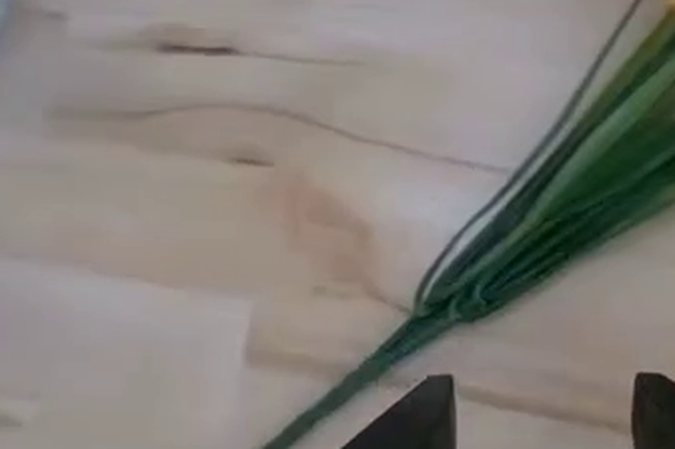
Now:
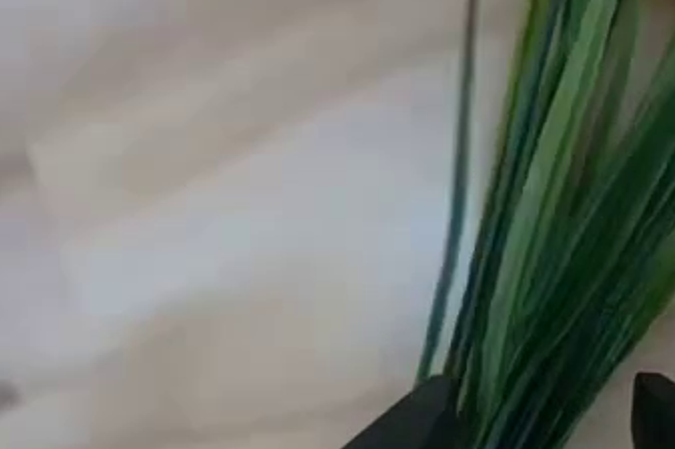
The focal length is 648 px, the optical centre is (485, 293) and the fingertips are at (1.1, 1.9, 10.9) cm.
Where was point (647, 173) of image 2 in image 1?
out of view
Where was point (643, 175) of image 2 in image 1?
out of view
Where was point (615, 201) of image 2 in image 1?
[654, 144]
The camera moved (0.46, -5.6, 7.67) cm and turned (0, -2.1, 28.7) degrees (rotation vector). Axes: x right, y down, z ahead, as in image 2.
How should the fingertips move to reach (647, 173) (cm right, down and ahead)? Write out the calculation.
In image 1: out of view, so can't triangulate
Depth by eye ≈ 11.2 cm
Right of the camera = (x − centre x) × depth ÷ focal length = (647 − 485) × 11.2 ÷ 648 = 2.8 cm
Down from the camera = (y − centre y) × depth ÷ focal length = (173 − 293) × 11.2 ÷ 648 = -2.1 cm
From the fingertips = (right, down, depth) − fingertips = (2.8, -2.1, 11.2) − (1.1, 1.9, 10.9) = (1.7, -4.0, 0.3) cm
If I closed now, would that point be between the fingertips? no
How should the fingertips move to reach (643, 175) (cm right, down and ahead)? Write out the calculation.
In image 1: out of view, so can't triangulate
Depth by eye ≈ 11.3 cm
Right of the camera = (x − centre x) × depth ÷ focal length = (643 − 485) × 11.3 ÷ 648 = 2.8 cm
Down from the camera = (y − centre y) × depth ÷ focal length = (175 − 293) × 11.3 ÷ 648 = -2.1 cm
From the fingertips = (right, down, depth) − fingertips = (2.8, -2.1, 11.3) − (1.1, 1.9, 10.9) = (1.7, -4.0, 0.4) cm
If I closed now, would that point be between the fingertips? no
